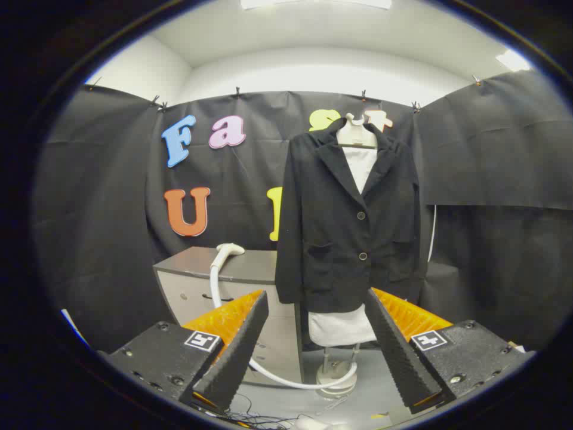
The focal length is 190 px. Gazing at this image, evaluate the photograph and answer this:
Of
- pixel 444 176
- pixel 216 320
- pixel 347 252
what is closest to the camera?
pixel 216 320

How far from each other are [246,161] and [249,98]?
1.580ft

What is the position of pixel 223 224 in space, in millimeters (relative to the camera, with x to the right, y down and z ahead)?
(-343, 59, 1002)

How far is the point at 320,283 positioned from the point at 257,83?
4.328 feet

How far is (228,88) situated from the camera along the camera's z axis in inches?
38.13

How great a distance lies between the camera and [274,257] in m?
0.74

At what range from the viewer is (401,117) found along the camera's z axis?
0.92 meters

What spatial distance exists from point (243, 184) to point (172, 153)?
0.56 metres

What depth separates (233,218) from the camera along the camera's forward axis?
39.22 inches

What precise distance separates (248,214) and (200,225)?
297mm

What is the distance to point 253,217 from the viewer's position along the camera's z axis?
3.241ft

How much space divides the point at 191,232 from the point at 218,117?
2.546 feet

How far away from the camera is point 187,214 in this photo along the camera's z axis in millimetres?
1006

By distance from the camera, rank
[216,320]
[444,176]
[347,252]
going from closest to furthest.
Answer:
[216,320] → [347,252] → [444,176]

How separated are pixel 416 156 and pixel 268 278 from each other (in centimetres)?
109.4

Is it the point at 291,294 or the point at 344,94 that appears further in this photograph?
the point at 344,94

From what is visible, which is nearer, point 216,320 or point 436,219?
point 216,320

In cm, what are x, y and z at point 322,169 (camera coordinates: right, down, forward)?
(8.3, -12.6, 44.6)

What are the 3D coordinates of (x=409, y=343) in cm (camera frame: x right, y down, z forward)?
(5.4, 7.1, 5.6)

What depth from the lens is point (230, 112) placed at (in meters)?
0.96

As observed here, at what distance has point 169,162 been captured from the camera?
3.215 feet

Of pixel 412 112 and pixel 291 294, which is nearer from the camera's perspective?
pixel 291 294

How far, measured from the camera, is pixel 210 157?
978 millimetres
